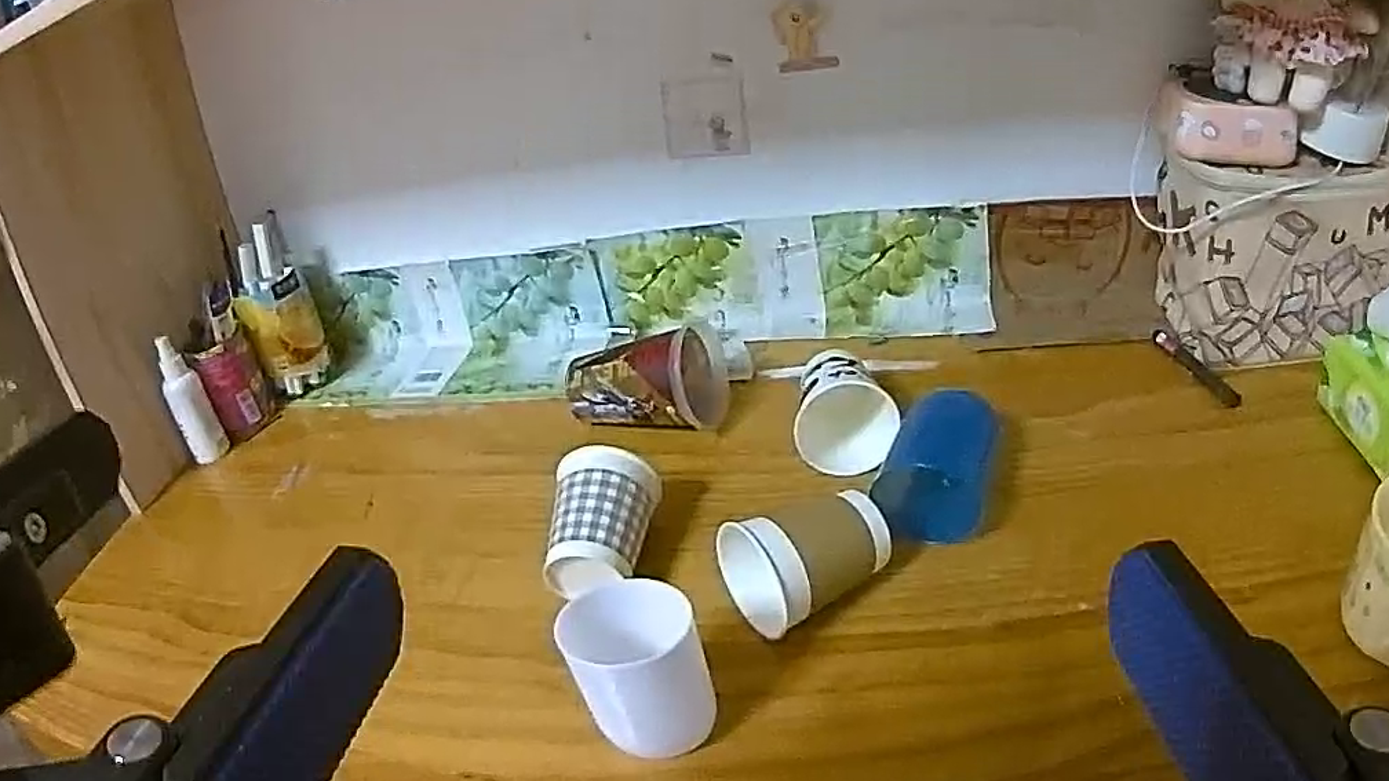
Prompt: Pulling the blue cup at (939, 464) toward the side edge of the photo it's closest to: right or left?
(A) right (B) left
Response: A

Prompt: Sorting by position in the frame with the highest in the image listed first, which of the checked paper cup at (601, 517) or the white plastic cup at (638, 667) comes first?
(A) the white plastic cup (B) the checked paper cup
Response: B

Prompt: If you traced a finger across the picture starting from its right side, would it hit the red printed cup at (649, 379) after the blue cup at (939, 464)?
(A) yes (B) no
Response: A

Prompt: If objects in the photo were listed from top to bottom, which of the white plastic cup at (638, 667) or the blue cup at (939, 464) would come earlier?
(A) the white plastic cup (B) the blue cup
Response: B

